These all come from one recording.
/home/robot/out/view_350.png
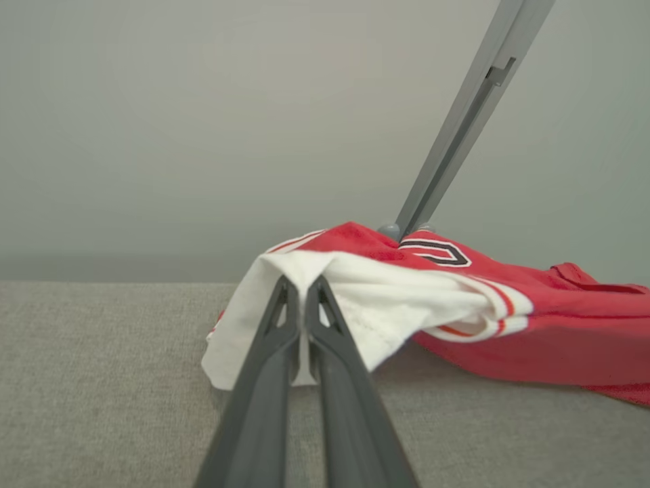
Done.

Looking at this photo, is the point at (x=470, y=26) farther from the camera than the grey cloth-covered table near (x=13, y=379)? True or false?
true

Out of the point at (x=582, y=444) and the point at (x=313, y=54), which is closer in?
the point at (x=582, y=444)

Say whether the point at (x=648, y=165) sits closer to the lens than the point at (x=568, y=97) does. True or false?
false

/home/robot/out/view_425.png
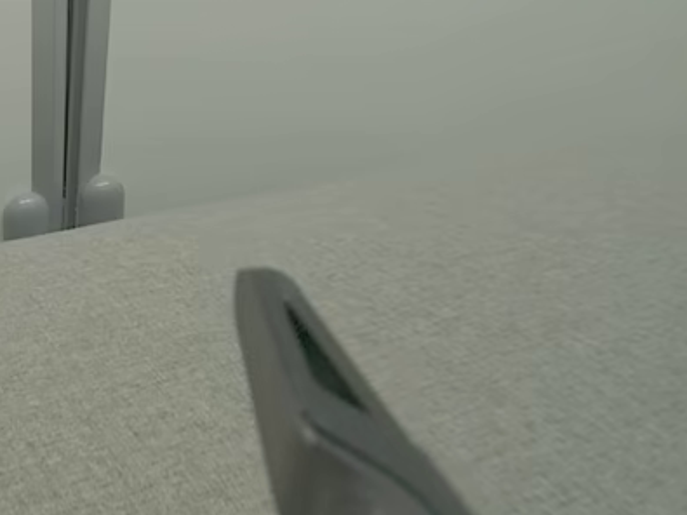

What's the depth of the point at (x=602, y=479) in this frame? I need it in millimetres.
approx. 291 millimetres

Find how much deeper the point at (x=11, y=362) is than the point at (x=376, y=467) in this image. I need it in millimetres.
approx. 203 millimetres

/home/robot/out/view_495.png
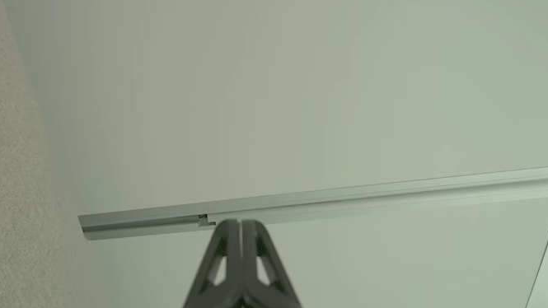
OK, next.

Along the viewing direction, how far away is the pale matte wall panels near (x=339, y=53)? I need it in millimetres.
approx. 707 millimetres

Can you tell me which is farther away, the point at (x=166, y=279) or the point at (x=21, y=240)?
the point at (x=166, y=279)

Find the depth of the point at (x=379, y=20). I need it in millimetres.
approx. 696 millimetres

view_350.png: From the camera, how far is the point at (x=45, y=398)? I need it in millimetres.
approx. 149 millimetres

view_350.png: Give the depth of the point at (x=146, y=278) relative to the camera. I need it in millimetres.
approx. 527 millimetres

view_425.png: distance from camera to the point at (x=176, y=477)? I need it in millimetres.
approx. 249 millimetres

